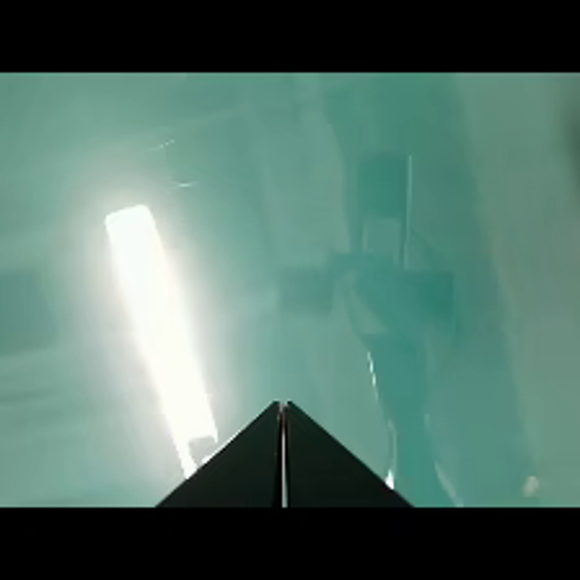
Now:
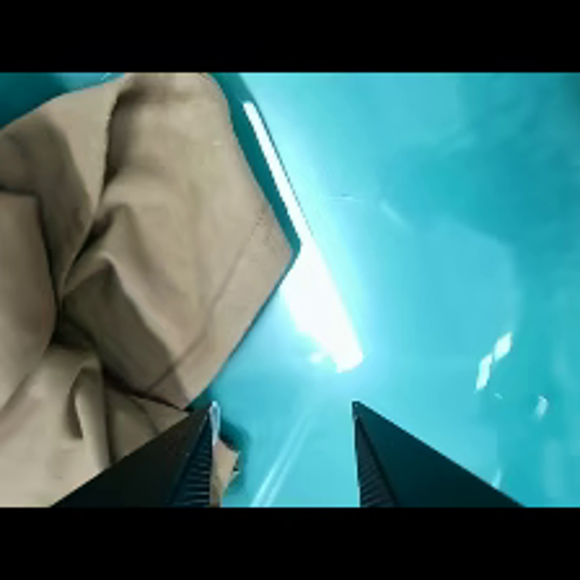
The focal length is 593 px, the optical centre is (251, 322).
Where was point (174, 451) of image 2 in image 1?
on the gripper
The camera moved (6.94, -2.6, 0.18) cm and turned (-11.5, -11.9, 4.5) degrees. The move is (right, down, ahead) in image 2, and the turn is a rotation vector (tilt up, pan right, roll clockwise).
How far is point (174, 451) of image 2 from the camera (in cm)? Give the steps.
Same point in image 1: it moves with the camera, so can't triangulate
Depth by eye: about 12.9 cm
